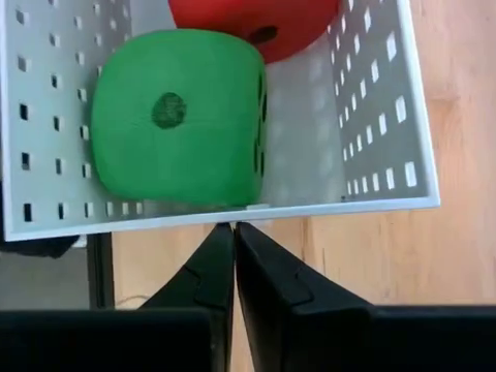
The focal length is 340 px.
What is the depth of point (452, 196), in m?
0.195
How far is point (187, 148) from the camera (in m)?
0.150
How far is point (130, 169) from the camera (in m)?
0.157
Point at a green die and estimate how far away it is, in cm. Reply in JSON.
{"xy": [148, 169], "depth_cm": 15.4}
